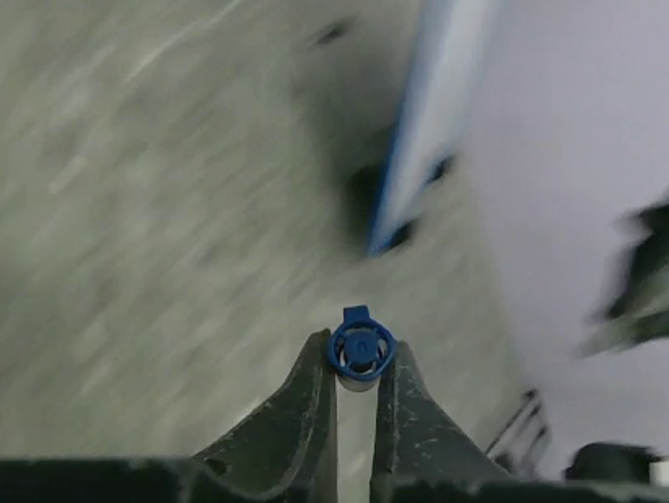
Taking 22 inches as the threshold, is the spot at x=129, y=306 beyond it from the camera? No
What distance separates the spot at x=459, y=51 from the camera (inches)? ~18.5 inches
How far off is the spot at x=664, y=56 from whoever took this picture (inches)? ~28.2 inches
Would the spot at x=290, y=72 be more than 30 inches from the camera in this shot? No
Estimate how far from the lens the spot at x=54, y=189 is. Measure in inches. ~10.4 inches
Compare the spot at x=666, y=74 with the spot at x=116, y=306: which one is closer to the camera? The spot at x=116, y=306
